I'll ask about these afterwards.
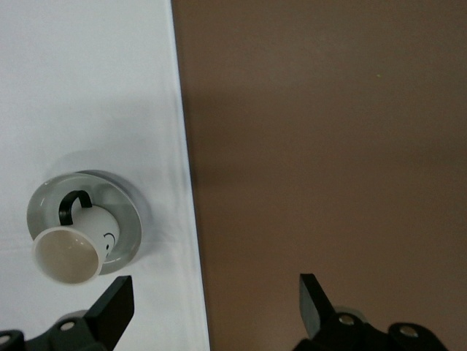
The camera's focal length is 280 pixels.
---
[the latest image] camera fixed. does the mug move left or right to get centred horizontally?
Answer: right
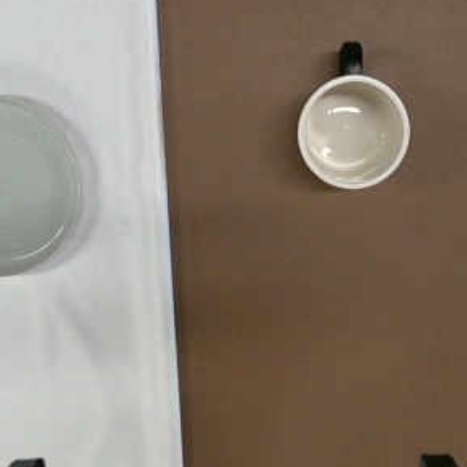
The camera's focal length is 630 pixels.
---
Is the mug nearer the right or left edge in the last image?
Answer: right
